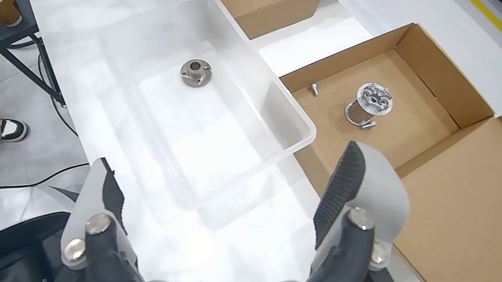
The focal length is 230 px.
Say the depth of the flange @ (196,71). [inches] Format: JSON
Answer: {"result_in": 15.9}
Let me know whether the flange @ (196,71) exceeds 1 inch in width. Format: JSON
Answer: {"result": true}
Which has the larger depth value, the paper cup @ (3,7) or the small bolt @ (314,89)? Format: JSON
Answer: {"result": "paper cup"}
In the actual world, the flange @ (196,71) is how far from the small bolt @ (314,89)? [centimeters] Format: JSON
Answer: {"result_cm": 21.4}
